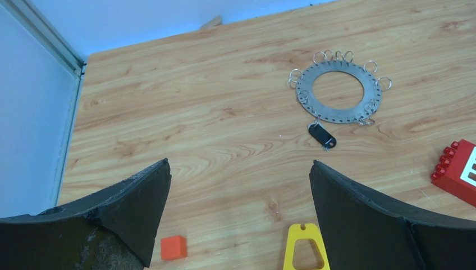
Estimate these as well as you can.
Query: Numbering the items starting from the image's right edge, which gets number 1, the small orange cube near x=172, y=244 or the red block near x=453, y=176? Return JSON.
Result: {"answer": "the red block"}
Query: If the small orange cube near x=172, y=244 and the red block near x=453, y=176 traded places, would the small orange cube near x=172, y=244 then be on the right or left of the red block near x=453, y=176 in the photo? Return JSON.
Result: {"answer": "right"}
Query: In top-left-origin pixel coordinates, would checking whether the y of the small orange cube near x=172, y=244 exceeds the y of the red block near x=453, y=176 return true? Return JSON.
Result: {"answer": "yes"}
